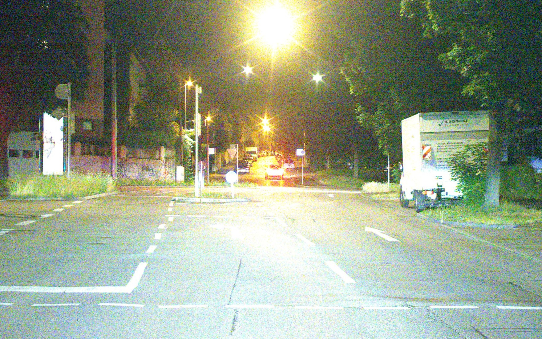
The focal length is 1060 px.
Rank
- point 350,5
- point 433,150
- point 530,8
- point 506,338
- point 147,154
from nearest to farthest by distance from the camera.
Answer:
point 506,338 < point 530,8 < point 433,150 < point 350,5 < point 147,154

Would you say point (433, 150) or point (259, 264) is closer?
point (259, 264)

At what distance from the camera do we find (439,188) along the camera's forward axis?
3126 centimetres

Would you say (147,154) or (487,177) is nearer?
(487,177)

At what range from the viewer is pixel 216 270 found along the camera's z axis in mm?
14976

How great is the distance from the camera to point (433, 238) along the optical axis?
22.5 metres

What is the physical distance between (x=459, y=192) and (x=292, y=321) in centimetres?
2163

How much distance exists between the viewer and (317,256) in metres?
17.3

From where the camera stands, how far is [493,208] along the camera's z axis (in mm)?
28707

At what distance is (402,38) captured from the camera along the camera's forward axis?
143 feet

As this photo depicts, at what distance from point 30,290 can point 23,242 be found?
7005 mm

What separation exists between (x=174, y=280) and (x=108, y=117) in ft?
197

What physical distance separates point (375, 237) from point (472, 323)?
1189cm

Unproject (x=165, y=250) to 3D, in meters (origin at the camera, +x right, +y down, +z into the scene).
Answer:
(-1.78, 1.36, 17.82)

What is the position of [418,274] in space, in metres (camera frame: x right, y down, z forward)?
(2.08, 1.47, 14.92)

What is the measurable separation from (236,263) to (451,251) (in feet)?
15.6

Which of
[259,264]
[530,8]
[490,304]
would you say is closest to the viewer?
[490,304]

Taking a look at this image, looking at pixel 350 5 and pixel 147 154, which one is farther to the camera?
pixel 147 154

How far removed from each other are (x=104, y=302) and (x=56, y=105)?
3934 cm

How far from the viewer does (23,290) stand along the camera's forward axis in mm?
12347

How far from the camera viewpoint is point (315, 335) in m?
9.58

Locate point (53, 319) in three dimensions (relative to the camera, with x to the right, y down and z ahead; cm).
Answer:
(-214, 146, 1038)

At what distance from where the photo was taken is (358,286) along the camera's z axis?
42.9 ft
